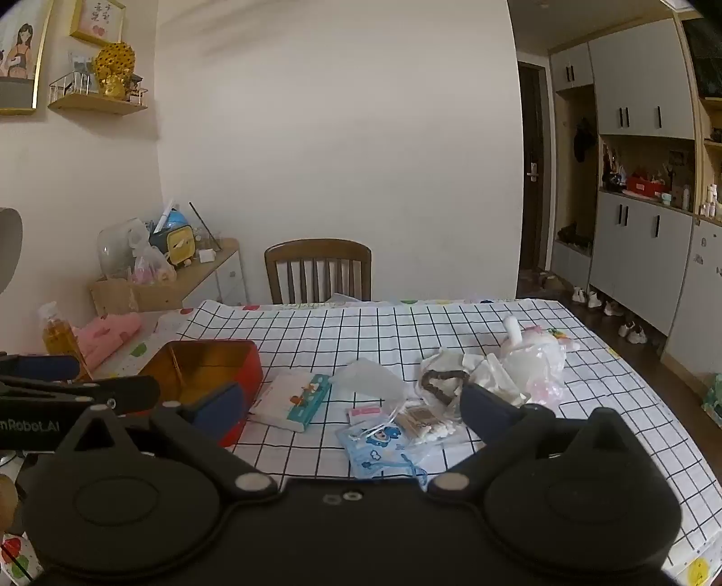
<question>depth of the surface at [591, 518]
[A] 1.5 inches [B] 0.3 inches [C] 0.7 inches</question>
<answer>A</answer>
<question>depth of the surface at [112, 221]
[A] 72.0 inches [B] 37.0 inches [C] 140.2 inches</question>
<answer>B</answer>
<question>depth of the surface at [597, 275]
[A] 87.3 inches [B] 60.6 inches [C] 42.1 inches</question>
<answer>A</answer>
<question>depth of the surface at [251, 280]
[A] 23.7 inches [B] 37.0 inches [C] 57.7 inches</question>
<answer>C</answer>
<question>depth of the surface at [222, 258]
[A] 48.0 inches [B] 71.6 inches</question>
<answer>A</answer>
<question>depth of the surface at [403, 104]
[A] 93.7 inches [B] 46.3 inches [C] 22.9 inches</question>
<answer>B</answer>
